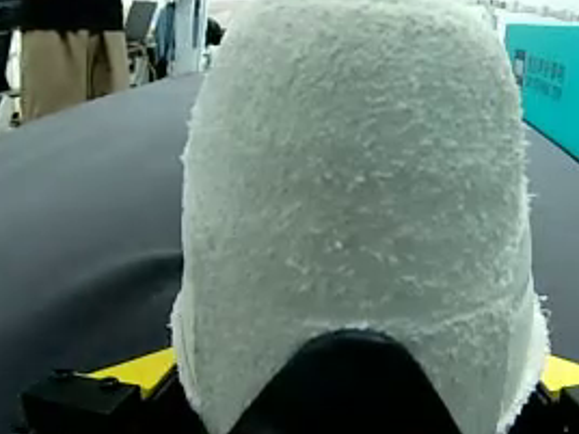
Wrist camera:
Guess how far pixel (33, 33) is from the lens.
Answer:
109.8 centimetres
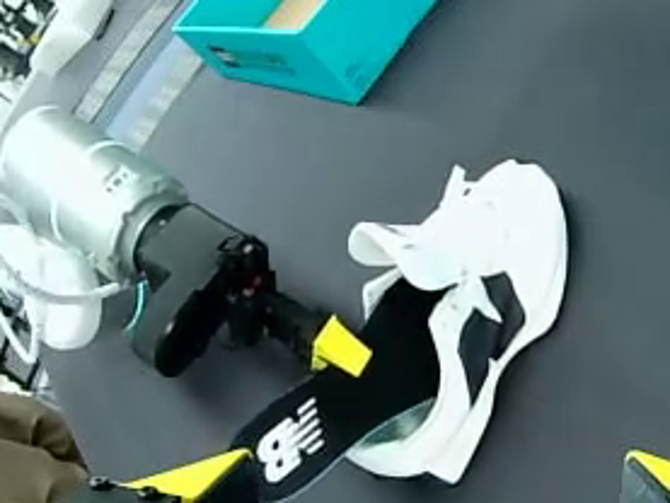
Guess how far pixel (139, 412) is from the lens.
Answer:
65.6 centimetres
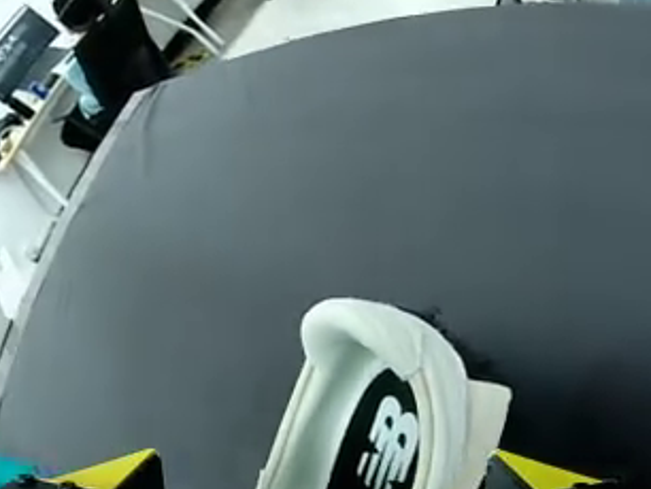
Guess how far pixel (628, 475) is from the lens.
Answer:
16.8 centimetres
